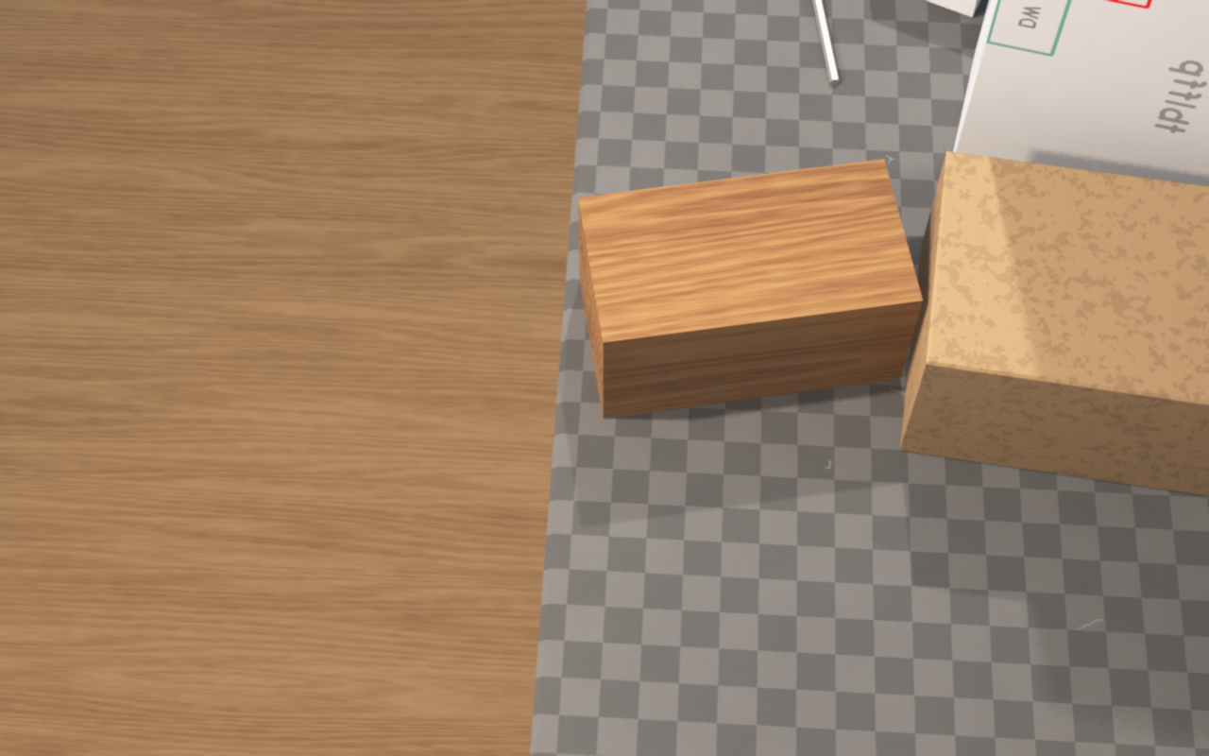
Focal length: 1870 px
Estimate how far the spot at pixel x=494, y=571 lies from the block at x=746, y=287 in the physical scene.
That's roughly 1020 millimeters.
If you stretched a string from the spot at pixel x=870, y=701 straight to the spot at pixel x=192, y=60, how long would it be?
Best guess: 1413 millimeters.
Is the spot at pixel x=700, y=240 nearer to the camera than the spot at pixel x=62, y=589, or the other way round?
Going with the spot at pixel x=700, y=240.
